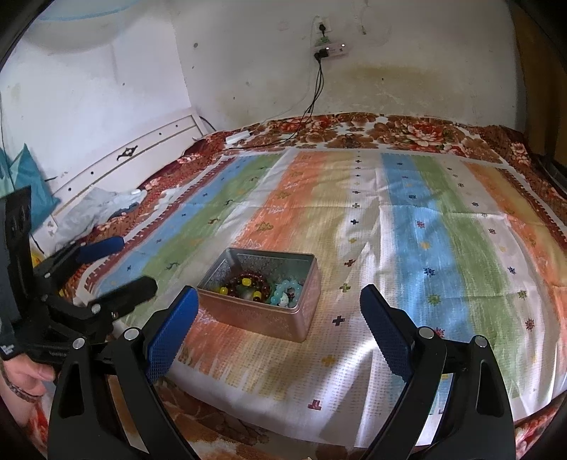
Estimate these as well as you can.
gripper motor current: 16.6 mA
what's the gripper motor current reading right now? the gripper motor current is 16.6 mA.
Distance of the spot at x=135, y=152 from the lens, in centimeters? Leave out the unit. 92.1
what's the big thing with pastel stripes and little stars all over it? a striped cloth
Distance between the floral bedspread at x=407, y=129 and the spot at x=135, y=152 please
Measure in centimeters. Leave out the unit. 136.7
Length of the straight line joining the spot at pixel x=354, y=228 and the spot at pixel x=445, y=156, in centimeters? Leave out the unit. 60.5
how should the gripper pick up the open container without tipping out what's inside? grip it firmly and keep it level
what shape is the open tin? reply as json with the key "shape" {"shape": "rectangular"}
What's the depth to the spot at pixel x=445, y=156, in centimeters? Leave out the unit. 63.0
